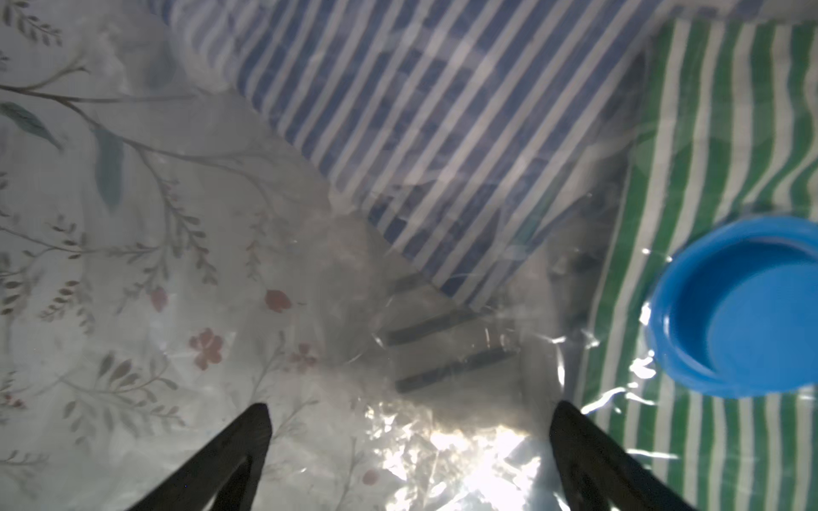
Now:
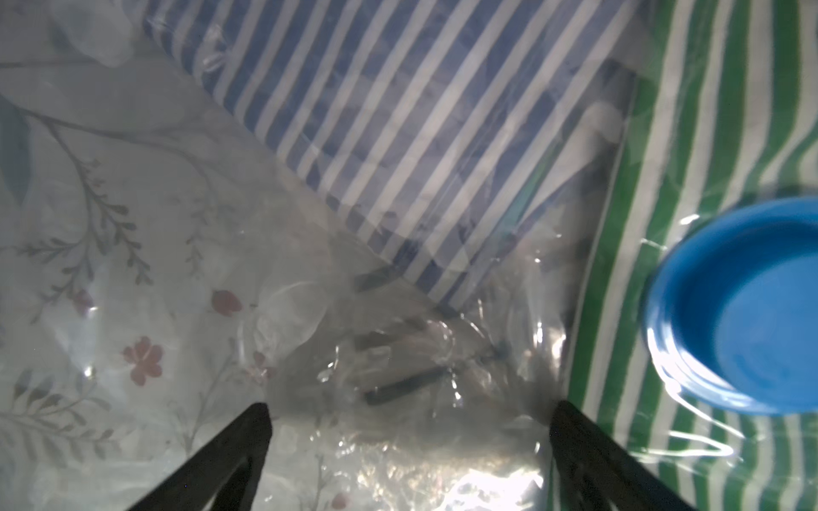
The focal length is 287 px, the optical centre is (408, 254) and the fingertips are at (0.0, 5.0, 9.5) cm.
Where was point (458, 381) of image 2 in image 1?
[478, 374]
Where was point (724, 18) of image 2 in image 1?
[710, 71]
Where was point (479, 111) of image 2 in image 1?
[500, 143]
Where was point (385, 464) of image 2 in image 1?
[411, 446]
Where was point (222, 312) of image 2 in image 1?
[274, 309]
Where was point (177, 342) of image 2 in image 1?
[236, 333]
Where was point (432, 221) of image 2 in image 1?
[457, 235]
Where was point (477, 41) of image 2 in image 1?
[501, 85]
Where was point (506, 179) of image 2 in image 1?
[520, 202]
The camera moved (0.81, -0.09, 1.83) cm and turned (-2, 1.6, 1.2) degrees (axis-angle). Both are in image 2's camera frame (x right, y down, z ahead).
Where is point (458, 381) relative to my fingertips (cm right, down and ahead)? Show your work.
Match in image 1: (478, 374)
Lens distortion: small
Corrected for the turn = (478, 374) rotated by (2, -1.6, -1.2) degrees = (471, 360)
Parallax in y = 360 − 381 = -21 px
Pixels from centre = 360 − 254 = 106 px
Depth = (focal length × move down − pixels from centre × move ahead) / parallax = (287 × (-0.09) − 106 × 1.83) / (-21) = (-25.83 − 193.98) / (-21) = -219.81 / (-21) = 10.5 cm
Right of the camera ≈ 1.8 cm
Down from the camera ≈ 4.4 cm
Offset = (right, down, depth) − fingertips = (1.8, 4.4, 10.5) − (0.0, 5.0, 9.5) = (1.8, -0.6, 1.0) cm
Between the fingers? maybe
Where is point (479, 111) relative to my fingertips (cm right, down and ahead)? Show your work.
Match in image 1: (500, 143)
Lens distortion: small, but non-square pixels can throw off triangulation
Estimated depth ≈ 9.2 cm
Right of the camera ≈ 2.3 cm
Down from the camera ≈ -4.3 cm
Offset = (right, down, depth) − fingertips = (2.3, -4.3, 9.2) − (0.0, 5.0, 9.5) = (2.3, -9.3, -0.3) cm
Between the fingers? no
